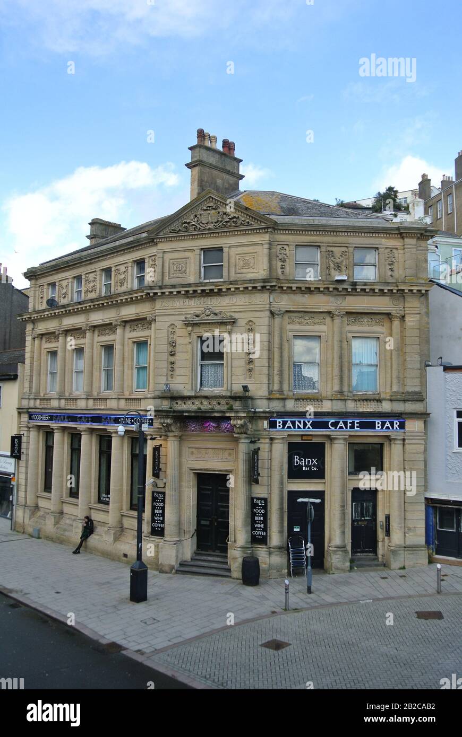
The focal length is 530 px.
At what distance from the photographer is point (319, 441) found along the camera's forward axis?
811 inches

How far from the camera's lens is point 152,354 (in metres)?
22.5

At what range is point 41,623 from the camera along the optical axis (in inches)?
624

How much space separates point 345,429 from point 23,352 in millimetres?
22504

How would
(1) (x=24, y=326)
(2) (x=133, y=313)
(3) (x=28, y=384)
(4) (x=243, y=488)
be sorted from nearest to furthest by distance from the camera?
(4) (x=243, y=488)
(2) (x=133, y=313)
(3) (x=28, y=384)
(1) (x=24, y=326)

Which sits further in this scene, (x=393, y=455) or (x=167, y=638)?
(x=393, y=455)

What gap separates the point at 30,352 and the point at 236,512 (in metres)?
16.0

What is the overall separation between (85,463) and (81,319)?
274 inches

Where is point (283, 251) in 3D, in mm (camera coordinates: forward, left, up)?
(20781, -2034, 4574)

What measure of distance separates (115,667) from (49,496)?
1604 cm

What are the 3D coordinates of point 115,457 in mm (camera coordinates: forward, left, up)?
(23266, 5029, -3896)

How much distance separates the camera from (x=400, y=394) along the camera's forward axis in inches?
810

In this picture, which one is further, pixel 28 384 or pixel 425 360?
pixel 28 384

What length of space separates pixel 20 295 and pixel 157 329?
2116cm

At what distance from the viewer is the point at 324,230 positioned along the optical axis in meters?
20.8

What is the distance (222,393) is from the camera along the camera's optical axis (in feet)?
68.2

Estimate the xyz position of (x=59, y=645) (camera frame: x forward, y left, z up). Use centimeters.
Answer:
(1416, 455, -734)

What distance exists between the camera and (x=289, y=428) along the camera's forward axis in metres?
20.1

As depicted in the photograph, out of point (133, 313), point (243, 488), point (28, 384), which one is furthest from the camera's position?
point (28, 384)

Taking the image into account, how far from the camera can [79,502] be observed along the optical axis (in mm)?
24953

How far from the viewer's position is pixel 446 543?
2072 cm

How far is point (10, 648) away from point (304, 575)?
10.3 meters

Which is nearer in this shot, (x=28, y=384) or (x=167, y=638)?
(x=167, y=638)
